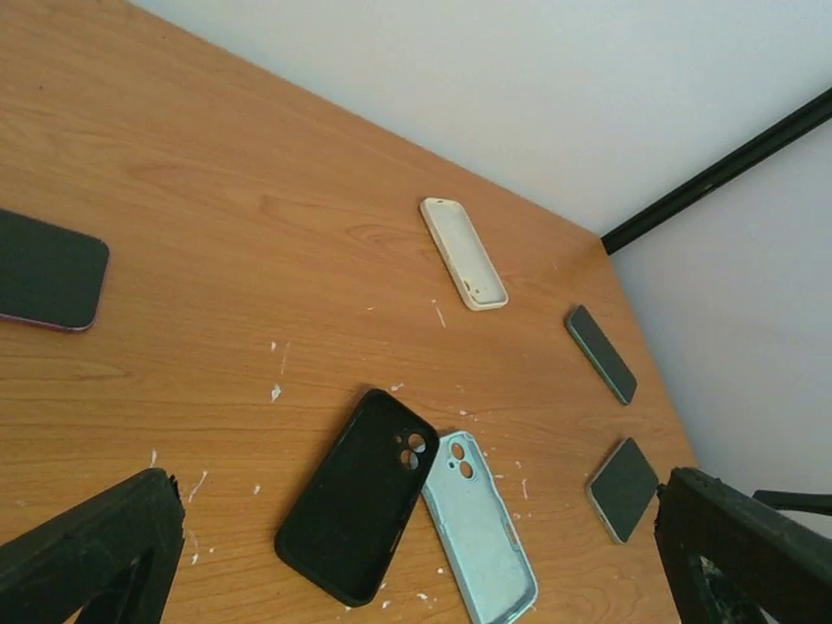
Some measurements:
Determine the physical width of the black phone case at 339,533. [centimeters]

About 7.6 cm.

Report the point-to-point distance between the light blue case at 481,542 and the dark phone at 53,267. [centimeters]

About 37.2 cm.

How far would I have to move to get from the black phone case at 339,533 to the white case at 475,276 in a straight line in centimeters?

About 35.0 cm.

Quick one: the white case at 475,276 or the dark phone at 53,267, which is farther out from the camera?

The white case.

